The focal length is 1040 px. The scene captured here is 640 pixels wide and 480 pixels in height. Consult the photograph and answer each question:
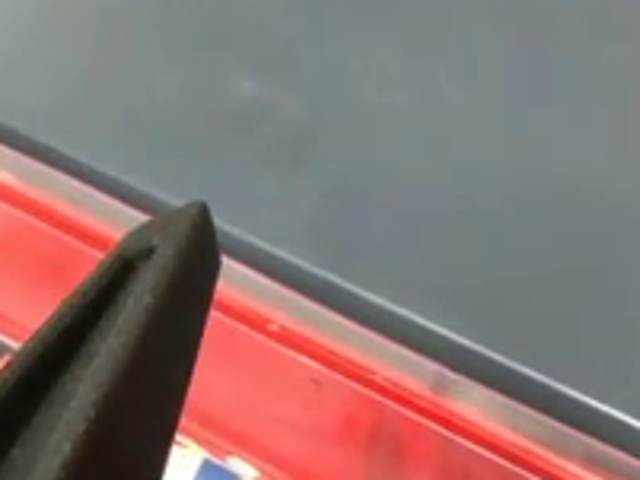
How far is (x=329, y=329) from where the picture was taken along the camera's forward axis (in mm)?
185

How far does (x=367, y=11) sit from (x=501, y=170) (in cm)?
5.8

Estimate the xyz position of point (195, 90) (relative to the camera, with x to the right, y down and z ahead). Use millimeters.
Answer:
(-24, -31, 227)

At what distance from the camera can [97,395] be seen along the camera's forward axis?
9.6 cm

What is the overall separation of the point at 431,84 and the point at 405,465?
8.3 cm

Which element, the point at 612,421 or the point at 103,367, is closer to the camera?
the point at 103,367

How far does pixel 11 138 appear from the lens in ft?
0.737

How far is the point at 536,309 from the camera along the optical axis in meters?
0.180

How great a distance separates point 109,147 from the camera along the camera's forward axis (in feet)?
0.721

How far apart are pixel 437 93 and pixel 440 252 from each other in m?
0.044

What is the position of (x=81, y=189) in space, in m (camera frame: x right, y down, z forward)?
(-0.043, -0.009, 0.209)

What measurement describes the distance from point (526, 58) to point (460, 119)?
0.078 feet

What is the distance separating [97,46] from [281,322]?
8.4 cm

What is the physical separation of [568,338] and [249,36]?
0.103m

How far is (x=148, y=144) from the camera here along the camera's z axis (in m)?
0.219

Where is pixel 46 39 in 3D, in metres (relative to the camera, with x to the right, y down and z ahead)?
(-0.056, -0.043, 0.241)

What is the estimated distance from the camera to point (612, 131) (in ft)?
0.676

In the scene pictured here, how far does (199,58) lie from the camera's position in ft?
0.765

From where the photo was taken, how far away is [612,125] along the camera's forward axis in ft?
0.681
